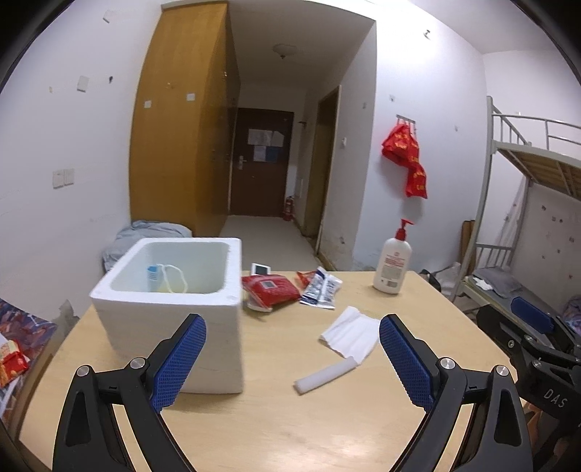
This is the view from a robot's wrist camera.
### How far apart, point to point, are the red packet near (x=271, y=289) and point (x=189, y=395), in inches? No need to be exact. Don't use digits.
ten inches

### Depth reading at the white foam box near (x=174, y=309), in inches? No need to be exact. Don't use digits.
seven inches

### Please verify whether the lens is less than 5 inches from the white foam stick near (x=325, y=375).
nope

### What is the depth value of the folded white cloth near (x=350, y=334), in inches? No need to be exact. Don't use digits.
fifteen inches

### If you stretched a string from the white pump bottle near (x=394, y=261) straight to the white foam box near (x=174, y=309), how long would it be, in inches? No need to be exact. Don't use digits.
twenty inches

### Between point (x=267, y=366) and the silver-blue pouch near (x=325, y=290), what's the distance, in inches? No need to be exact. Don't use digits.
ten inches

